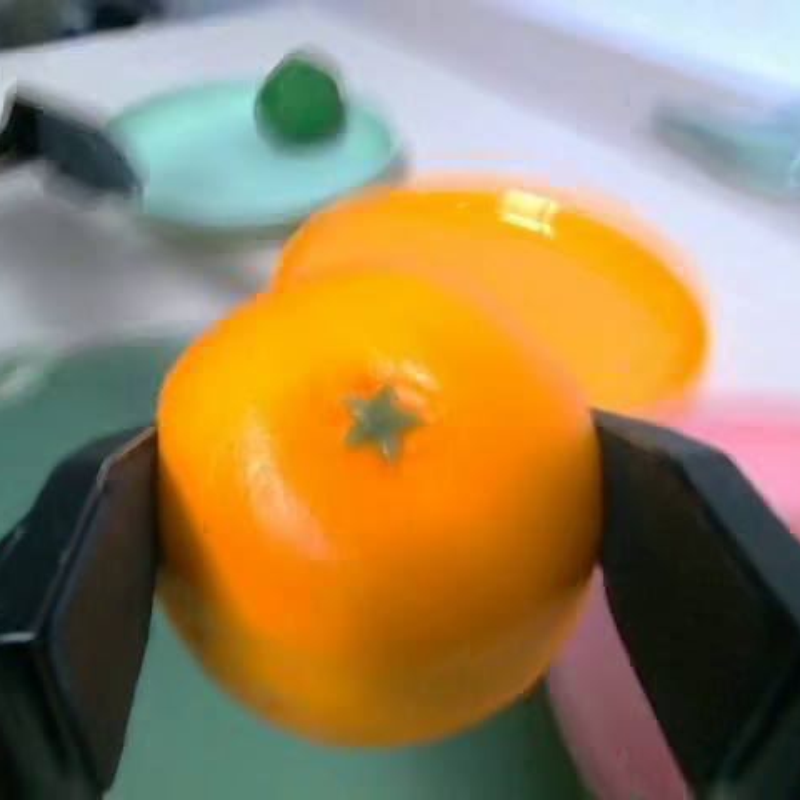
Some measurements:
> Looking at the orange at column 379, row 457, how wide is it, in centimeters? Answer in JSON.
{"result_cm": 5.8}
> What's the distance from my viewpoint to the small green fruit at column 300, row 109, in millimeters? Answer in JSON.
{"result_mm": 424}
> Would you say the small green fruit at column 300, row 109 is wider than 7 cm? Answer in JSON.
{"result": false}
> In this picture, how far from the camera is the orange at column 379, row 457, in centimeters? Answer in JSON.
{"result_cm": 8.1}
